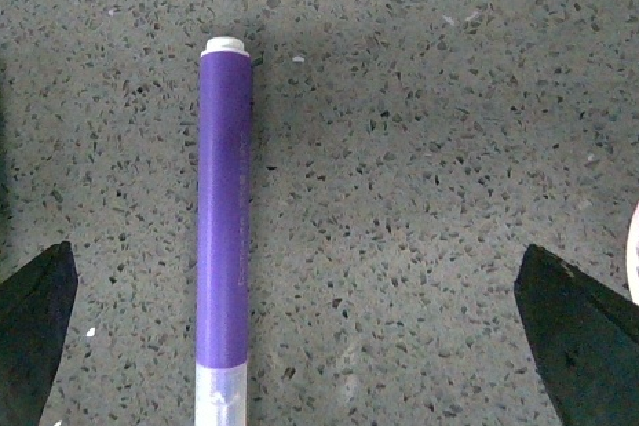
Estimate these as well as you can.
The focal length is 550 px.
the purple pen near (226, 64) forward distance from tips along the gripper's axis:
8 cm
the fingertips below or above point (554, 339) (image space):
above
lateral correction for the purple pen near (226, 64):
left
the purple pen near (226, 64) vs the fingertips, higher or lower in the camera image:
higher
